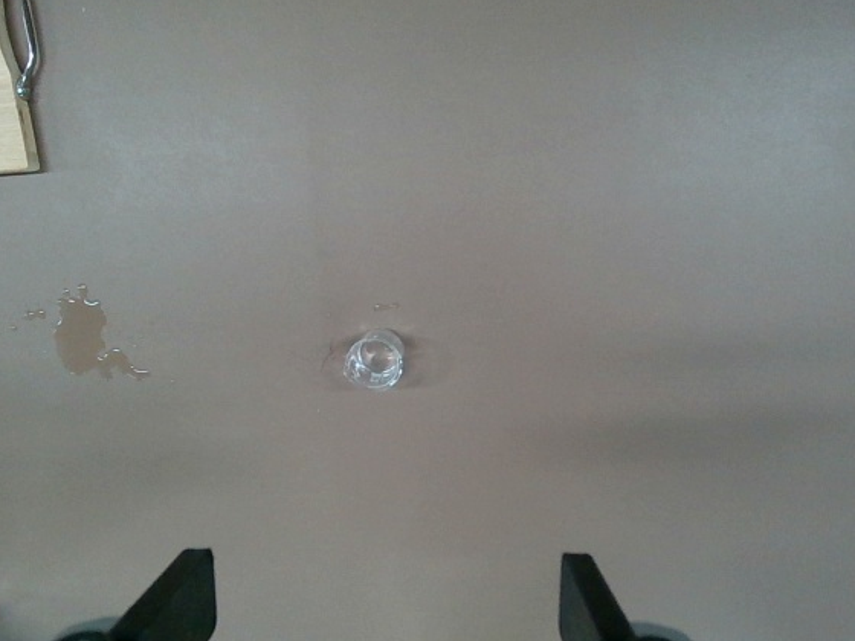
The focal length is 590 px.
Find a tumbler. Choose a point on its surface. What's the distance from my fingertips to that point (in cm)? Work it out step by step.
Where the fingertips would meet: pixel (392, 565), depth ~ 16.4 cm
Tumbler: pixel (374, 360), depth ~ 56.7 cm
Forward = object depth - fingertip depth = 56.7 - 16.4 = 40.3 cm
Right of the fingertips ~ -4.3 cm
Down from the fingertips ~ -5.0 cm
Distance = sqrt(forward**2 + right**2 + down**2) = sqrt(40.3**2 + (-4.3)**2 + (-5.0)**2) = 40.8 cm
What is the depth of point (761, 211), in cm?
53.0
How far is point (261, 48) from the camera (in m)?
0.509
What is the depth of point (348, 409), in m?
0.579
